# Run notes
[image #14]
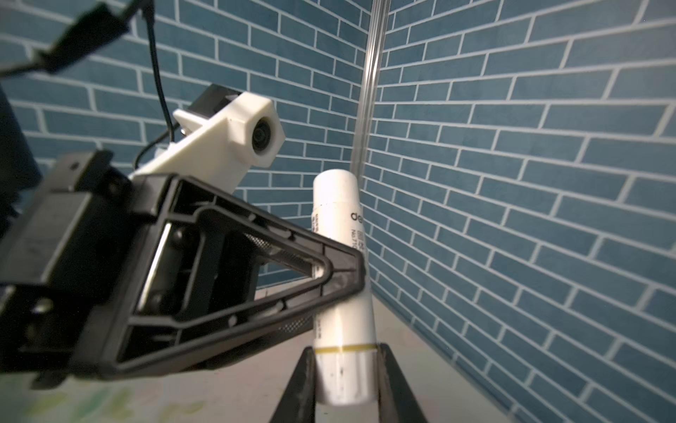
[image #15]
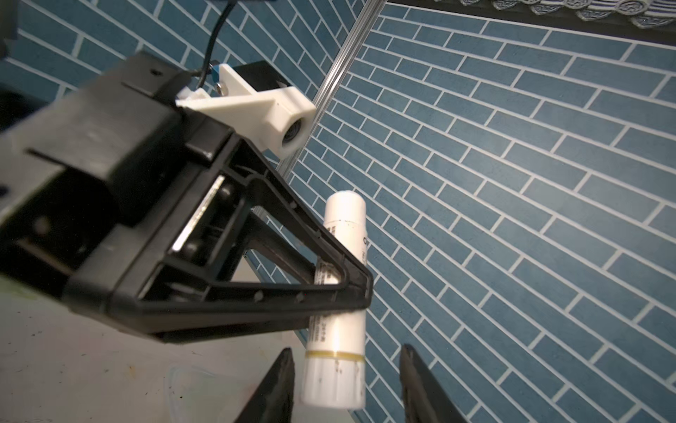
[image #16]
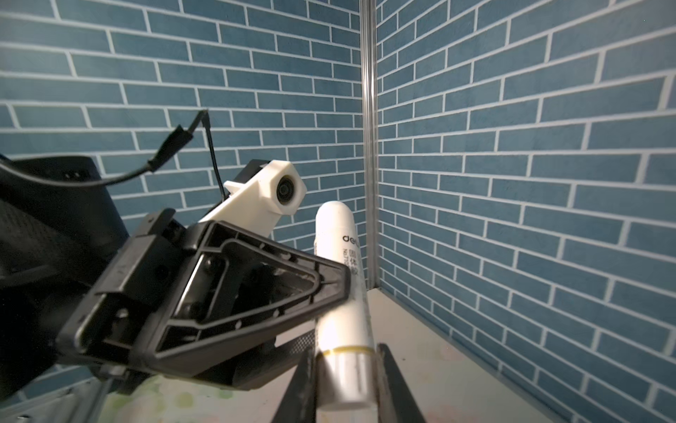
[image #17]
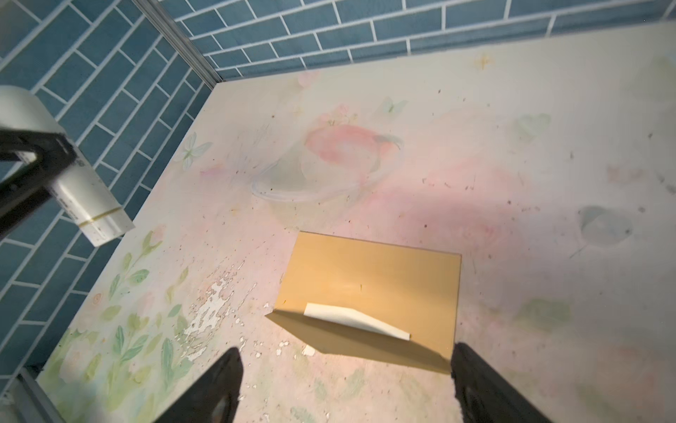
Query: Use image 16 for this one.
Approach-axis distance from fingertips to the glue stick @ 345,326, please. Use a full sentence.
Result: Only counting the approach direction, the glue stick @ 345,326 is forward of the fingertip plane by 0.6 cm.
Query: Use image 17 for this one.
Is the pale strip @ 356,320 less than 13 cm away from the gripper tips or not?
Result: no
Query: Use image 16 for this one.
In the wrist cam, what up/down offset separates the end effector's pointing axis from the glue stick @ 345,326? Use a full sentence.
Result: From the hand camera's perspective, the glue stick @ 345,326 is offset from the gripper centerline by 1.0 cm up.
